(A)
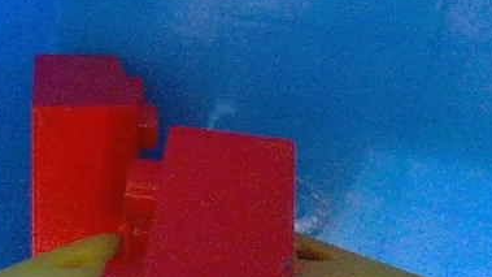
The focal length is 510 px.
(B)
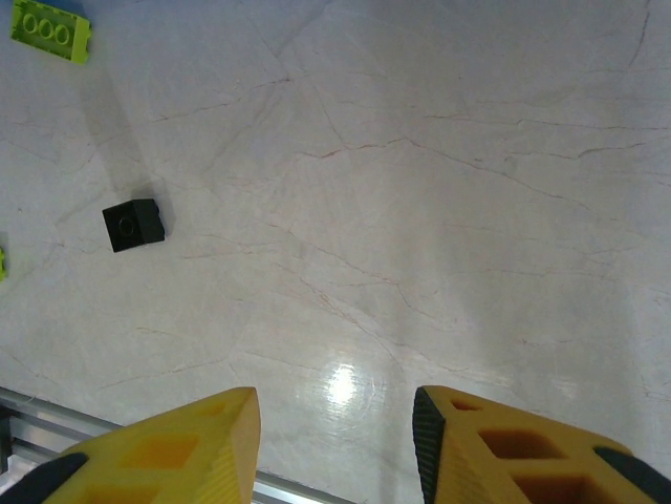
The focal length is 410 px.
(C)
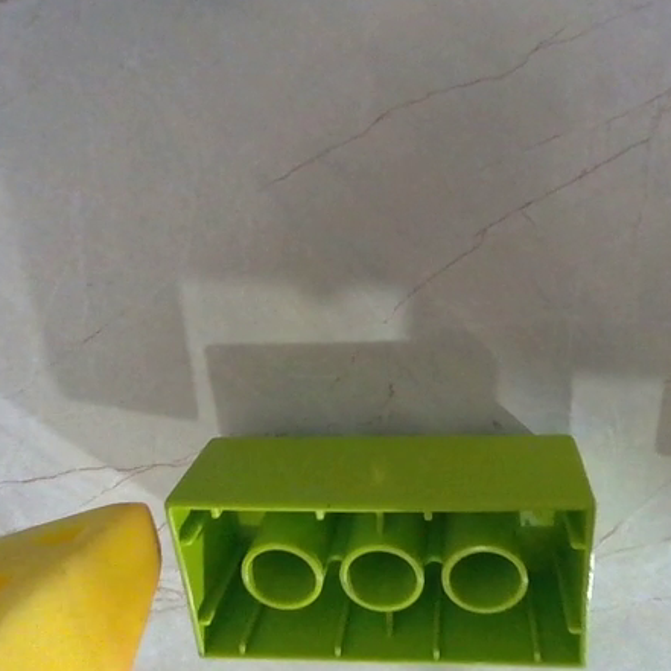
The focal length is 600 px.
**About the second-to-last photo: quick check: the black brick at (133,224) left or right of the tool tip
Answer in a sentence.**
Pretty sure it's left.

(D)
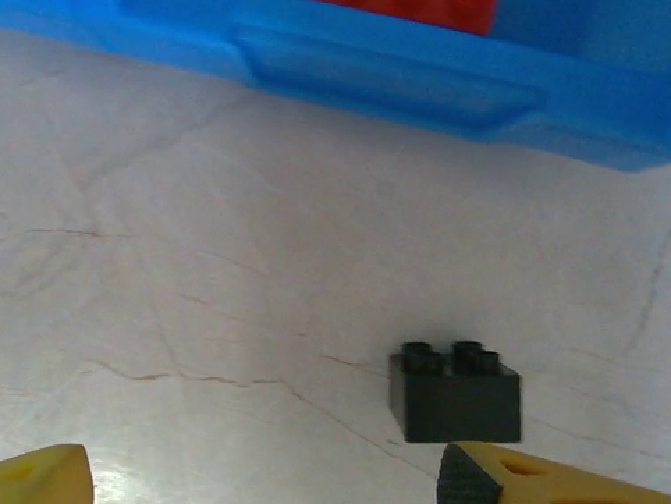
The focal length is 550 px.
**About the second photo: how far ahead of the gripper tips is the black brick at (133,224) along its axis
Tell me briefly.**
196 millimetres along the approach axis.

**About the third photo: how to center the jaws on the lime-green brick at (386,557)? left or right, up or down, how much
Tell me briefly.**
6 millimetres left and 8 millimetres down.

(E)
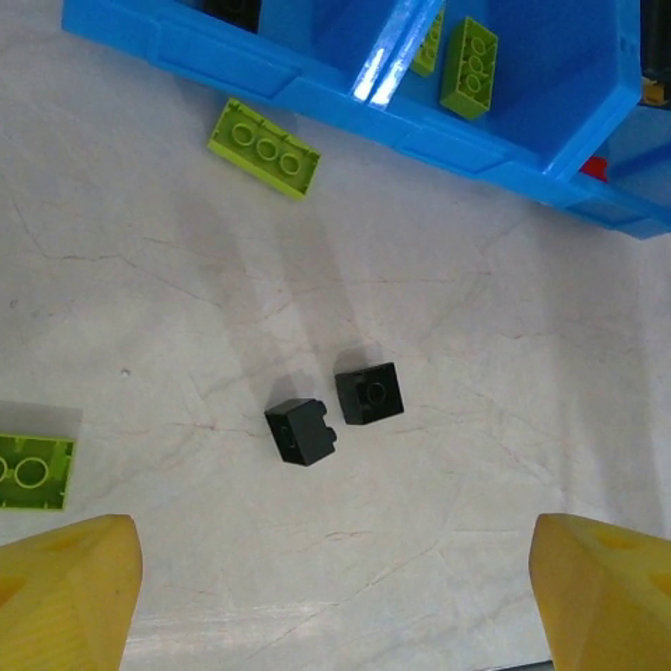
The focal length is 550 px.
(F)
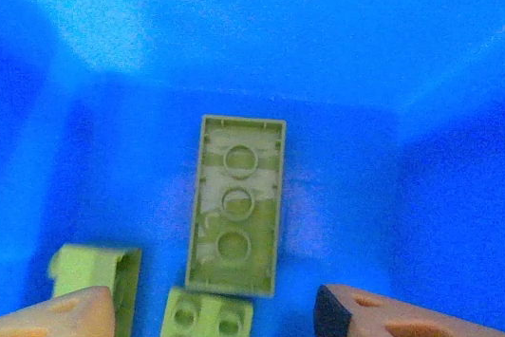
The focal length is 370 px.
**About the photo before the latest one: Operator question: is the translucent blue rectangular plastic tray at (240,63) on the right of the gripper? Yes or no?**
No

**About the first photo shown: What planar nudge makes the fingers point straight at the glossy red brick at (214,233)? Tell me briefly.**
Roughly 3 millimetres right and 24 millimetres up.

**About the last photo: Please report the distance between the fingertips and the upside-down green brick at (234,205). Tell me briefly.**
approx 55 millimetres

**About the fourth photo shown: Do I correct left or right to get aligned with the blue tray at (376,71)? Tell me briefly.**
Right, that's it.

